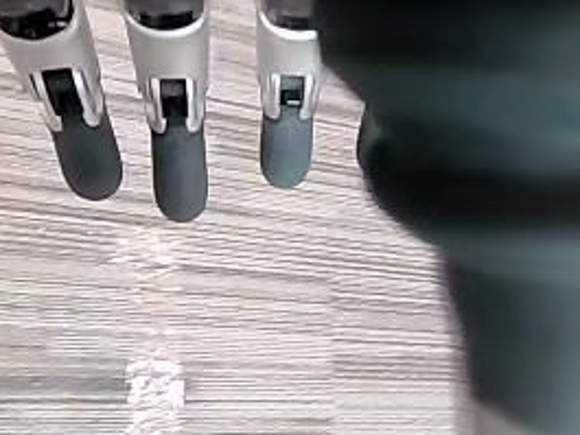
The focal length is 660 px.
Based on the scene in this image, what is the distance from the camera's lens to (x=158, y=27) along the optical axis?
0.129 m

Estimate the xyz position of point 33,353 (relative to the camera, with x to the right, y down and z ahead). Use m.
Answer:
(-0.209, 0.110, 0.511)

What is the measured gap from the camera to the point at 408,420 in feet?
2.252

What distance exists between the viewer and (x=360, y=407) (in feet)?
2.162

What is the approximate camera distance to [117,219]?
0.576 metres

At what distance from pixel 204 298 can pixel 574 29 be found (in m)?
0.568

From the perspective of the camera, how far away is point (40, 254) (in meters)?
0.534

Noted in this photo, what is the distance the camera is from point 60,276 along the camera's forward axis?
0.537 meters

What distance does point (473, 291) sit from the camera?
6.3cm

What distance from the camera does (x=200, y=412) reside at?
57.1cm

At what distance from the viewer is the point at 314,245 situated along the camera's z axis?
678 mm

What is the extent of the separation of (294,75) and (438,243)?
0.310 feet

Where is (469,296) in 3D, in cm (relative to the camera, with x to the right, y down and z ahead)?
(1.7, 0.8, 6.4)

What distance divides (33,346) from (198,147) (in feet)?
1.349

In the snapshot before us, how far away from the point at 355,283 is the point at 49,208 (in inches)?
12.59

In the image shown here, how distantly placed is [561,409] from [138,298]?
534 mm

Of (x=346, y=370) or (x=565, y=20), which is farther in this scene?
(x=346, y=370)

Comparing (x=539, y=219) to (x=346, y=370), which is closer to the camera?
(x=539, y=219)

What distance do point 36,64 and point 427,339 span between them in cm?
65.2

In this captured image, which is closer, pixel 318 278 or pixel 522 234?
pixel 522 234

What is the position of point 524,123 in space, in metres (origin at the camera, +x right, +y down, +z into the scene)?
(0.017, -0.007, 0.052)
